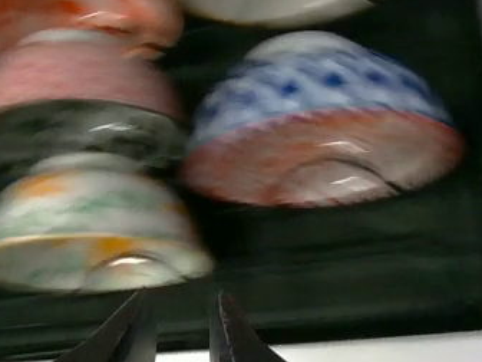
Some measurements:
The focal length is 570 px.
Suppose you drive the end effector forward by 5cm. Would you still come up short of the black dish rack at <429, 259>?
yes

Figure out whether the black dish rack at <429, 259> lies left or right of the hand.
right

